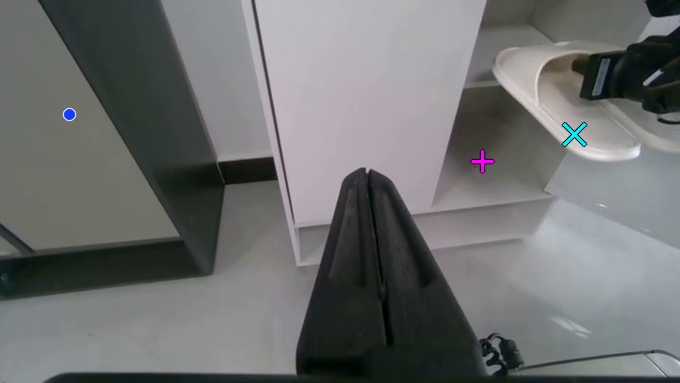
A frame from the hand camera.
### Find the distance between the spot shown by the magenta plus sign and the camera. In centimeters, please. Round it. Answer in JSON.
{"estimate_cm": 69}

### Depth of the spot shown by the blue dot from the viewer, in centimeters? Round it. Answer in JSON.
{"estimate_cm": 39}

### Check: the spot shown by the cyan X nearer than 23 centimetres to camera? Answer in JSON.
{"estimate": false}

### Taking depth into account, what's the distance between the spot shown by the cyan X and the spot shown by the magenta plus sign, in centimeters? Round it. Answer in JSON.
{"estimate_cm": 31}

